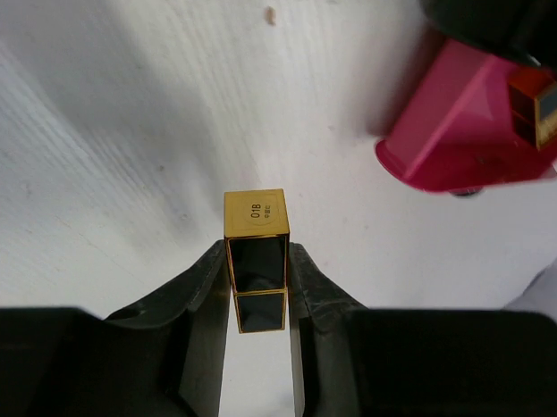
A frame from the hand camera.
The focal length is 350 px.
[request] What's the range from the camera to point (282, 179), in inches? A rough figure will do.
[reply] Approx. 8 inches.
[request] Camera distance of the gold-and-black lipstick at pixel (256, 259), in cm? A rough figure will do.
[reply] Approx. 13 centimeters.
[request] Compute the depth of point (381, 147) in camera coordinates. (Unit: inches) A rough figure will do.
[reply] Approx. 8 inches.
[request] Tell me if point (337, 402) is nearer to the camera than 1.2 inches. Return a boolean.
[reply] False
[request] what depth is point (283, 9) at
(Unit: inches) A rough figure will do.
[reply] Approx. 6 inches.
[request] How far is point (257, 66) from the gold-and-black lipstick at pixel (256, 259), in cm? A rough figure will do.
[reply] Approx. 8 centimeters.
